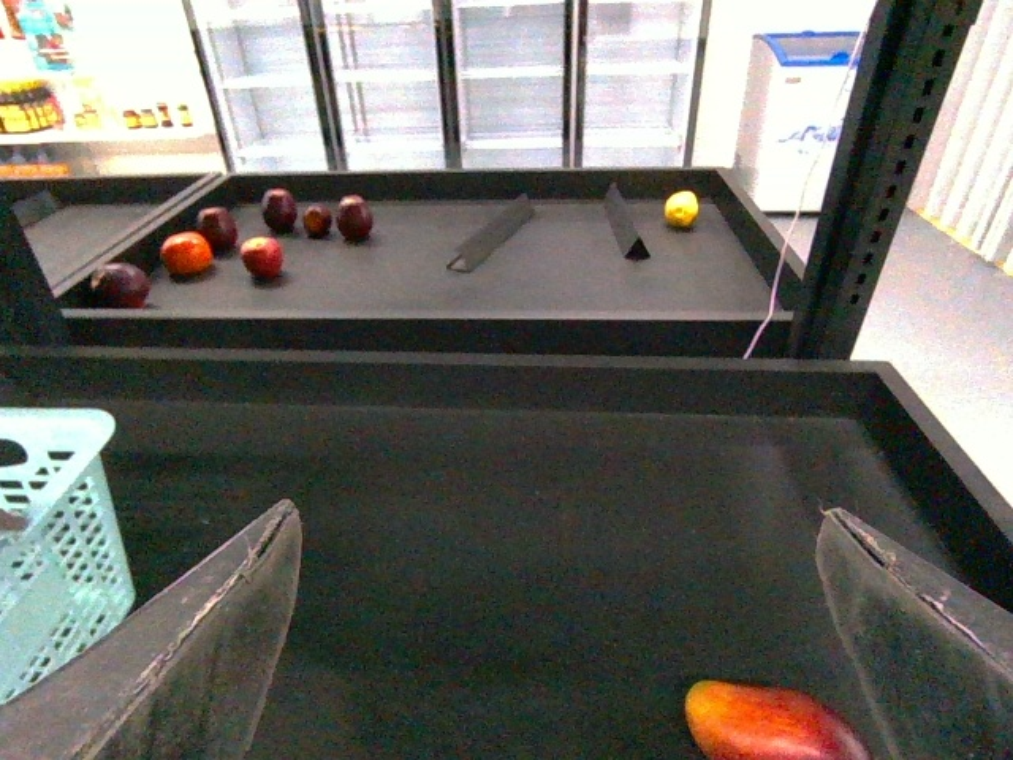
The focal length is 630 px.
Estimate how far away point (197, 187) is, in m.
1.46
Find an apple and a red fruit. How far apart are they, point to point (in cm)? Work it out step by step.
Apple: pixel (279, 209), depth ≈ 138.3 cm
Red fruit: pixel (261, 254), depth ≈ 116.7 cm
Offset across the image ≈ 15.1 cm
Depth offset = 138.3 − 116.7 = 21.6 cm
Distance = √(offset across the image² + depth offset²) = √(15.1² + 21.6²) = 26.4 cm
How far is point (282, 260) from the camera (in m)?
1.27
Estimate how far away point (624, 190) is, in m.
1.52
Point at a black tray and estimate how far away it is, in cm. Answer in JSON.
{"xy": [550, 542], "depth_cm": 62.4}
